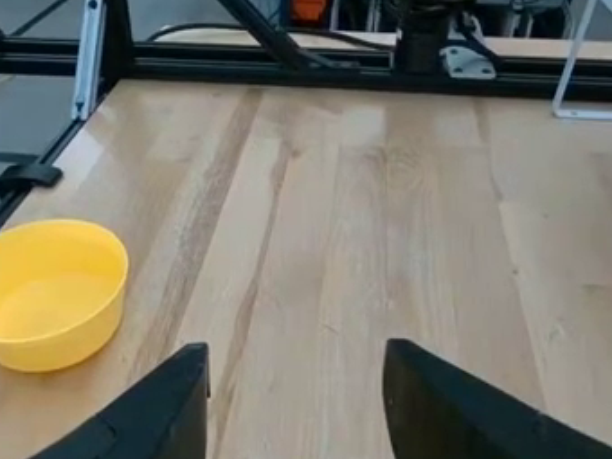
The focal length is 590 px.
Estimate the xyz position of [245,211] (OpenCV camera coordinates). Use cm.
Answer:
(-5.4, -1.5, 50.8)

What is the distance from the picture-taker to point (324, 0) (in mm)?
2771

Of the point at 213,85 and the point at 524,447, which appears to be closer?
the point at 524,447

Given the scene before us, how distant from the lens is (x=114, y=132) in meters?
0.61

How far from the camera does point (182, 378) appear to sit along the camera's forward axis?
0.09 metres

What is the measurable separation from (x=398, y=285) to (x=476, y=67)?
0.36 meters

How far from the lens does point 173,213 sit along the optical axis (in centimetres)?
50.3

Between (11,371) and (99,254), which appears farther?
(99,254)

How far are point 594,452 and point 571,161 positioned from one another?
573 mm

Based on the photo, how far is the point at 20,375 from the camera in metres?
0.36

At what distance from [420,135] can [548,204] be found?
148 millimetres

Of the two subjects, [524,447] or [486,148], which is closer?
[524,447]

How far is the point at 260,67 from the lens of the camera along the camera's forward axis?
2.319 ft

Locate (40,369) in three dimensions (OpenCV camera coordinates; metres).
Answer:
(-0.169, 0.089, 0.350)

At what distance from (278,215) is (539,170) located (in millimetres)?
252

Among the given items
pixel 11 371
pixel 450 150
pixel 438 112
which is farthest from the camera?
pixel 438 112

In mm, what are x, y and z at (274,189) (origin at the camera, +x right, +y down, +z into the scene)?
(-30, -35, 535)

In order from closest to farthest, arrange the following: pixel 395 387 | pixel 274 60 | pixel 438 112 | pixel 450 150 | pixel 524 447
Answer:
pixel 524 447 → pixel 395 387 → pixel 450 150 → pixel 438 112 → pixel 274 60

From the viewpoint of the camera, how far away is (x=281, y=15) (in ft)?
9.23

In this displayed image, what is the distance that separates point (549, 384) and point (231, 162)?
337 millimetres

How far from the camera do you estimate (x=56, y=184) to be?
0.53 metres

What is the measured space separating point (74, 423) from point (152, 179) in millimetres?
271

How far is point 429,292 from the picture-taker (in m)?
0.44
